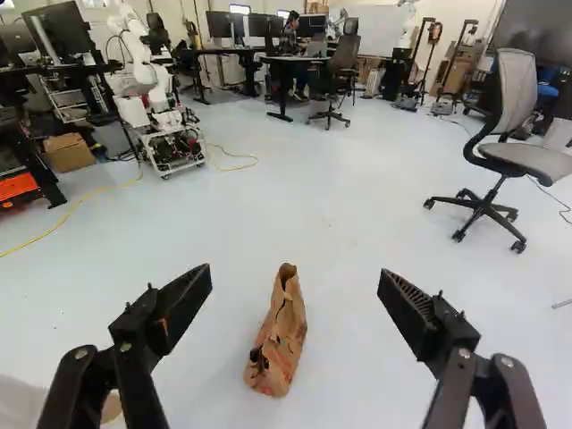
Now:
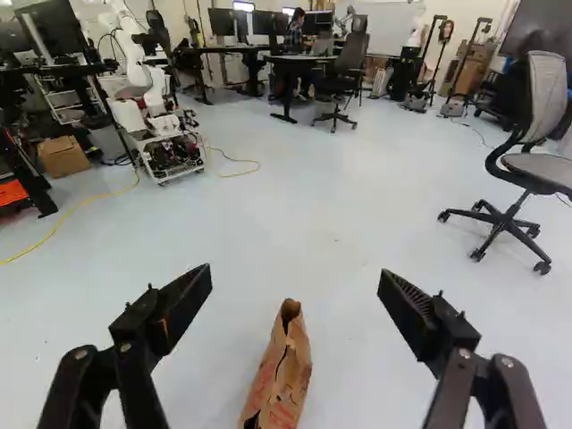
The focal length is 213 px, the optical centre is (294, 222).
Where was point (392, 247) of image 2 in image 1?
[381, 230]
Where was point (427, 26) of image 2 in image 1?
[417, 28]
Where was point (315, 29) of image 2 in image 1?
[309, 31]
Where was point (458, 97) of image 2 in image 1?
[447, 96]
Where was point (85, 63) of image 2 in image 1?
[92, 62]
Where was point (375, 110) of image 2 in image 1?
[368, 109]
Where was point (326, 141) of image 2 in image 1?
[320, 138]
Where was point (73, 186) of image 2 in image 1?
[80, 180]
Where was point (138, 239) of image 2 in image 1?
[145, 226]
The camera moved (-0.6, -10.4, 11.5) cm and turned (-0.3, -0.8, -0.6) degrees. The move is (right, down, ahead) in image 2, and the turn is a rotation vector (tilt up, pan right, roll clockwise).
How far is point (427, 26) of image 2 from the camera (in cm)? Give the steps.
Same point in image 1: (417, 28)
Lens distortion: small
With the camera's turn undone = (417, 28) rotated by (0.3, 0.8, 0.6) degrees = (424, 26)
Parallax in x = 424 − 427 = -3 px, too small to triangulate
Depth by eye ≈ 438.8 cm
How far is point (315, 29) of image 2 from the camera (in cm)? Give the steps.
Same point in image 1: (309, 31)
Lens distortion: small
With the camera's turn undone = (309, 31) rotated by (0.3, 0.8, 0.6) degrees = (314, 29)
Parallax in x = 314 − 315 = -1 px, too small to triangulate
Depth by eye ≈ 302.3 cm
